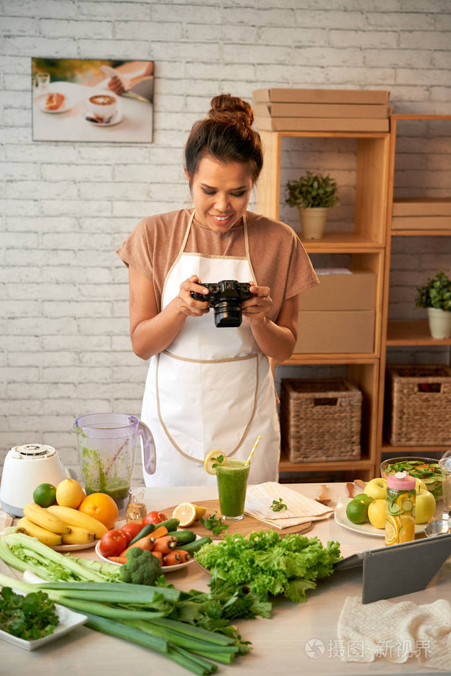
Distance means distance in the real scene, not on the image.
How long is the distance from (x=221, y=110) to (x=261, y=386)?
0.82m

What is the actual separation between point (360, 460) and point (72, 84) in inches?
88.6

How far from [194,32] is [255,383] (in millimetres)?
2042

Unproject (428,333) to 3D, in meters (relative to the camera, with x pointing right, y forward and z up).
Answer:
(0.99, 3.64, 0.02)

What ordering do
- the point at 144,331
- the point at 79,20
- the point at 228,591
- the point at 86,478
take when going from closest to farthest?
the point at 228,591, the point at 86,478, the point at 144,331, the point at 79,20

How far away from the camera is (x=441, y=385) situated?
3521 millimetres

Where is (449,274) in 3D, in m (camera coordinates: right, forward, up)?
(1.16, 3.86, 0.33)

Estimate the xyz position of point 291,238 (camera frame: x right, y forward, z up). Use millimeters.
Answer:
(202, 2281, 303)

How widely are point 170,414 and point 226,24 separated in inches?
85.0

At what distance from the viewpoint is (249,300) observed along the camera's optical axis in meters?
1.99

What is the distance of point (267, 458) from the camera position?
2252 mm

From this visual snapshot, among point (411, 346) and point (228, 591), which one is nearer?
point (228, 591)

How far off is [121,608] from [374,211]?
8.44ft

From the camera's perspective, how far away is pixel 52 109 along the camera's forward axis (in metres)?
3.53

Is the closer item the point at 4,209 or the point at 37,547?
the point at 37,547

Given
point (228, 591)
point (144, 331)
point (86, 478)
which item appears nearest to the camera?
point (228, 591)

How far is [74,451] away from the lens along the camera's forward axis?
383 cm

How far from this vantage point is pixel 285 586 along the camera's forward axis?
137 centimetres

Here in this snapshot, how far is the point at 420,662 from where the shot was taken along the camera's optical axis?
1210 millimetres

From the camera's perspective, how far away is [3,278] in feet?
12.0

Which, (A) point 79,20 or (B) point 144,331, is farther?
(A) point 79,20

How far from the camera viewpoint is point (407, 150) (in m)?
3.71

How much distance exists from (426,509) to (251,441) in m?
0.71
